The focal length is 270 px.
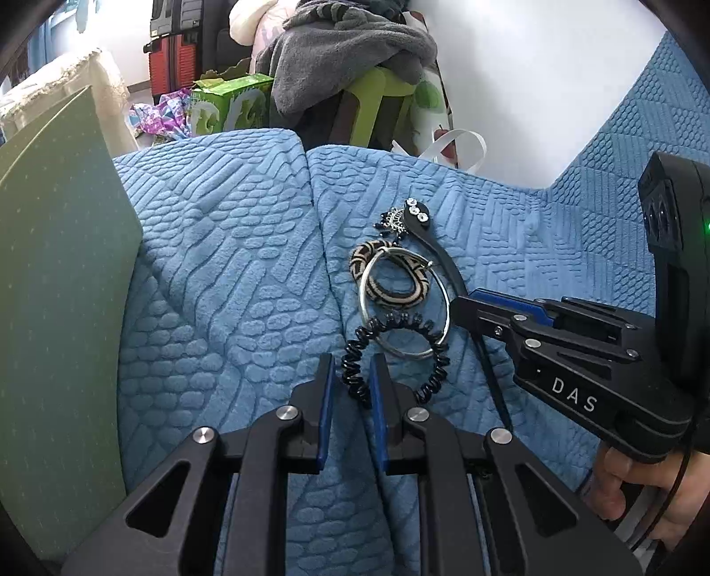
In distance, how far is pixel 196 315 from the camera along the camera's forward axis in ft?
0.41

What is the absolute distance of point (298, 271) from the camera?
15.1 cm

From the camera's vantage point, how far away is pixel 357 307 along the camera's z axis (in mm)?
146

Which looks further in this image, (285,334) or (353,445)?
(285,334)

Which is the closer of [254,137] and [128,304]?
[128,304]

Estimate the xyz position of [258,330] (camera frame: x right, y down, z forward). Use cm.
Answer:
(-4.6, 1.9, 12.9)

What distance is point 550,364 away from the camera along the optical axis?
0.08 metres

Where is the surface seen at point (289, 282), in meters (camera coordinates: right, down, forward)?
(-0.034, -0.006, 0.147)

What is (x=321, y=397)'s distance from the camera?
0.09m

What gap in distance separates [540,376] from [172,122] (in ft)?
4.03

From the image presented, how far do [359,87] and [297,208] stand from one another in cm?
40.5

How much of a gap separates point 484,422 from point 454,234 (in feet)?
0.47

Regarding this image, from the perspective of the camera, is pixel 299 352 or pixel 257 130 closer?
pixel 299 352

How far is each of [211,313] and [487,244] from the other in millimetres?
219

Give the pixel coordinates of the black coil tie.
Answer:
(355, 368)

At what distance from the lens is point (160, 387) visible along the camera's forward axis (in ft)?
0.34

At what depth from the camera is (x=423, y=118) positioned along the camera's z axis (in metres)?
0.56

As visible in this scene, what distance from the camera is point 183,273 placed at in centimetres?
13.2
